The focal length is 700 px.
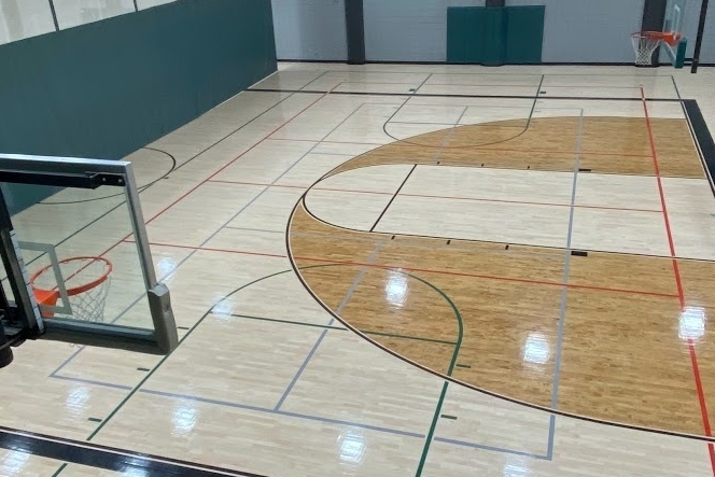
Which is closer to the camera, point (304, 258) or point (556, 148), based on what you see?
point (304, 258)

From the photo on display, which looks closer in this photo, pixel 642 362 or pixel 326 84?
pixel 642 362

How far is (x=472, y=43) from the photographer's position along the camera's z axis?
745 inches

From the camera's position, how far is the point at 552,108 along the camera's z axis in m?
14.6

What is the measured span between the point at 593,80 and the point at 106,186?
609 inches

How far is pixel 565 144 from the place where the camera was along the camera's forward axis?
1229cm

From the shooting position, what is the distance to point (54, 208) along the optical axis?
30.4 ft

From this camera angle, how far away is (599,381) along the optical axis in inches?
240

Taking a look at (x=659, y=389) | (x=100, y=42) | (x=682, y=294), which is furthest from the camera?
(x=100, y=42)

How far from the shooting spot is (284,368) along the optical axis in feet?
21.2

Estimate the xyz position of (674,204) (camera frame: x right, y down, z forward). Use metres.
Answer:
(4.44, -0.48, 9.71)

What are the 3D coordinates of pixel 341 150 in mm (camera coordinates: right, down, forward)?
(-271, -1569, 12493)

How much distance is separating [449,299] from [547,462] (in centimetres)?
254

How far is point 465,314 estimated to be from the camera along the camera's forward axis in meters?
7.21

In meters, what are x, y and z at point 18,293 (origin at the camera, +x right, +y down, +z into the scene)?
(-1.51, 0.25, 3.13)

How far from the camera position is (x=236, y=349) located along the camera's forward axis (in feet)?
22.3

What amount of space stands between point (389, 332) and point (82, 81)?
7532mm

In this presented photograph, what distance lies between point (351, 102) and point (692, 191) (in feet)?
25.9

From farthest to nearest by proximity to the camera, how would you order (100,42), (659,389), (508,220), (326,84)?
(326,84)
(100,42)
(508,220)
(659,389)

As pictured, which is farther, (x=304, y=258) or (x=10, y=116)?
(x=10, y=116)

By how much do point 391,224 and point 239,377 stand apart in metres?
3.71

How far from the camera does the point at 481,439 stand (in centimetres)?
549

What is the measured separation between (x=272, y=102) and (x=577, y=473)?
12.6 m
